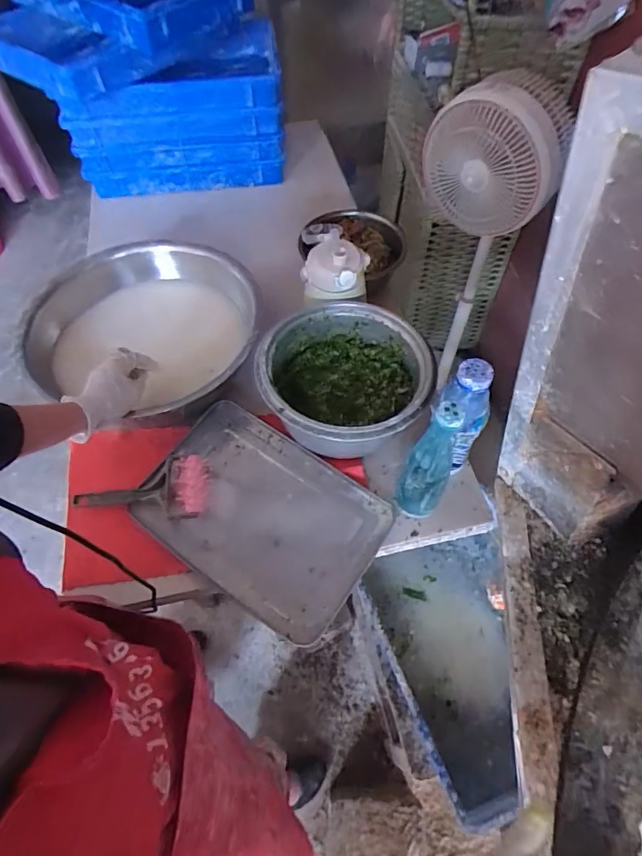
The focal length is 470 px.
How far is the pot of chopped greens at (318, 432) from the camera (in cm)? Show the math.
Edges: (253, 377), (435, 377)
True size ≈ 27.7 cm
Apparent size = 435 - 253 = 182 px
Distance = focal length * true size / apparent size = 470 * 27.7 / 182 = 71.5 cm
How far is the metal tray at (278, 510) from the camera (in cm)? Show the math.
Edges: (173, 453), (362, 577)
True size ≈ 32.8 cm
Apparent size = sqrt((362 - 173)^2 + (577 - 453)^2) = 226 px
Distance = focal length * true size / apparent size = 470 * 32.8 / 226 = 68.2 cm
